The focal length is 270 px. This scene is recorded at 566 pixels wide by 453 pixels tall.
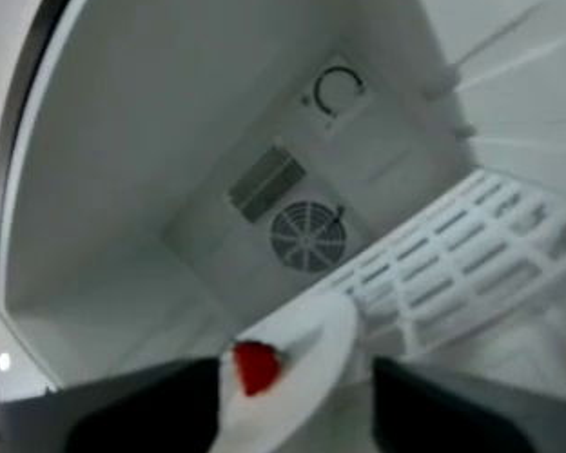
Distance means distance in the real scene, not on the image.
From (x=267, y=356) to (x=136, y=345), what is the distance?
16.8 cm

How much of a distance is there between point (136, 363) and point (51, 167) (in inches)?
8.36

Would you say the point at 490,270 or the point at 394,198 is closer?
the point at 490,270

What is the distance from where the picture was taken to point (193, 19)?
113mm

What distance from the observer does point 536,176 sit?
0.126 m

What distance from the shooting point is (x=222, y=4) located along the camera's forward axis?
11.6 cm

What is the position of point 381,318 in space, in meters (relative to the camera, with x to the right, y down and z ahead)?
(0.061, 0.056, 0.158)

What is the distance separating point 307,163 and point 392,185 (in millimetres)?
91

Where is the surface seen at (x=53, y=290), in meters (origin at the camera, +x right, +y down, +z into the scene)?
(-0.225, 0.062, 0.220)

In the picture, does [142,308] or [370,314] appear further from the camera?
[142,308]

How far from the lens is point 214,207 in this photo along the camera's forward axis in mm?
325

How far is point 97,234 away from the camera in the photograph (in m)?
0.229

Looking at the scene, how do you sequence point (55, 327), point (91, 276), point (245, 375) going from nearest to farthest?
point (245, 375)
point (55, 327)
point (91, 276)

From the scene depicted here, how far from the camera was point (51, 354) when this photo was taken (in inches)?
7.42

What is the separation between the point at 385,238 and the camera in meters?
0.257

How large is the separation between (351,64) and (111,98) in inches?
8.38

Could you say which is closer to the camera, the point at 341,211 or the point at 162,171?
the point at 162,171

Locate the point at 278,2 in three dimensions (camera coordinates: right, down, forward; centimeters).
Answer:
(-0.3, -13.8, 14.1)

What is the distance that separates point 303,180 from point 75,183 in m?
0.207

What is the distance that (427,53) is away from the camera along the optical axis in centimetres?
14.6

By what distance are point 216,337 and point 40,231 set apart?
0.816 ft

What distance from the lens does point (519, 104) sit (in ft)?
0.327

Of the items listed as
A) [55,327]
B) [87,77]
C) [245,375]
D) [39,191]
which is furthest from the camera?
[55,327]
